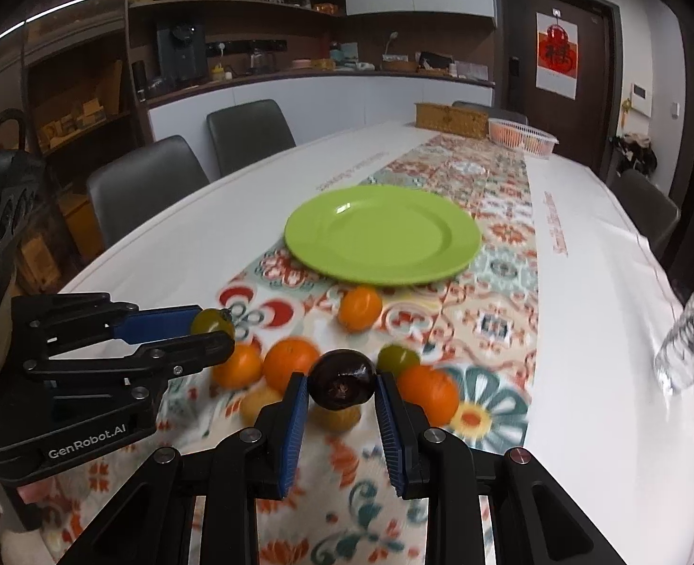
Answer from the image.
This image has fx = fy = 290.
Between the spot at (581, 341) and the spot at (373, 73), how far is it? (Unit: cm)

211.3

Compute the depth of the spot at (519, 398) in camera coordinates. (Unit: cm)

17.0

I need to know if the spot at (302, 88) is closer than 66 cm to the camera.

No

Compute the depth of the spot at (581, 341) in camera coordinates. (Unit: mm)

203

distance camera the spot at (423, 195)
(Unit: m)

0.382

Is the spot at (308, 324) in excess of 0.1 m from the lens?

Yes

